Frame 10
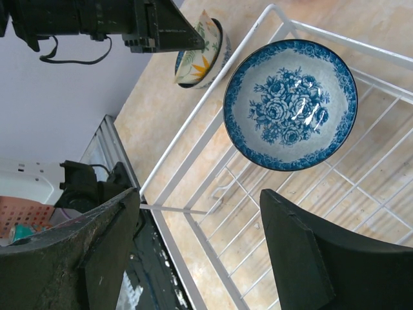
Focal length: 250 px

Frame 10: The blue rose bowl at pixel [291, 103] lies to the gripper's right.
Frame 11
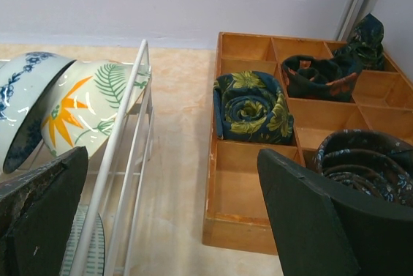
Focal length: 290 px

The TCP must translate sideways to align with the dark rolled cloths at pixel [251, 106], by 9 centimetres right.
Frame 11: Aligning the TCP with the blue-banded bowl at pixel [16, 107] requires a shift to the left.
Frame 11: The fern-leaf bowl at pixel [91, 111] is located 9 centimetres from the end effector's fingertips.
